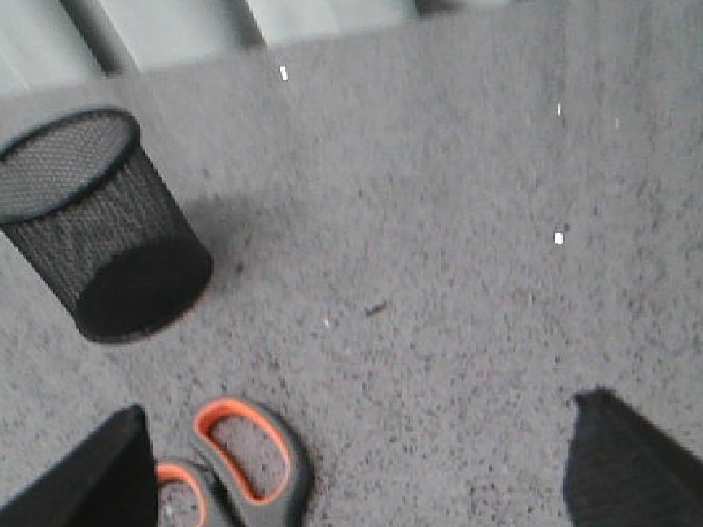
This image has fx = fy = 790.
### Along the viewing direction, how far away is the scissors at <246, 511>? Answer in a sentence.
I'd estimate 31.5 cm.

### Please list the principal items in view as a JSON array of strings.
["black mesh cup", "scissors with orange and grey handles", "speckled grey surface", "dark gripper fingers"]

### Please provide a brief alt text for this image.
Mesh holder and scissors on a speckled grey surface

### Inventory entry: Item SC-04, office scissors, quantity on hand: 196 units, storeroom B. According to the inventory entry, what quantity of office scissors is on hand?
196 units

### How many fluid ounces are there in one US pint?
16 US fluid ounces

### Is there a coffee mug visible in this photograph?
No, there is no coffee mug visible in the photograph.

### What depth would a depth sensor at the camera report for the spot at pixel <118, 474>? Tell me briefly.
Approximately 9.6 cm.

